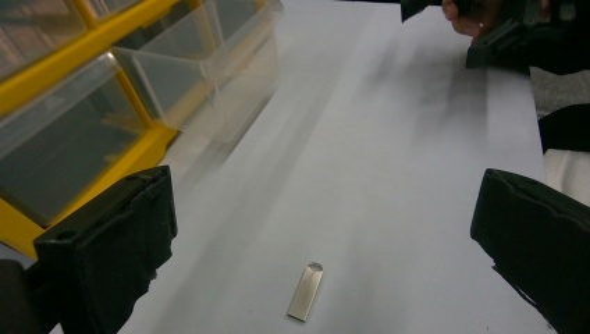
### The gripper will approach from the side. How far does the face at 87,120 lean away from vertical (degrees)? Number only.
2

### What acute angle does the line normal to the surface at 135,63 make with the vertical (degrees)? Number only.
89

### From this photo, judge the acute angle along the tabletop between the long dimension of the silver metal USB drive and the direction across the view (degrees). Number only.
69

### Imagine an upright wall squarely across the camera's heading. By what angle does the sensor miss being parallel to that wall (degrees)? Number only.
49

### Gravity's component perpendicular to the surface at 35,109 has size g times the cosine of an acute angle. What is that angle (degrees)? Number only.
57

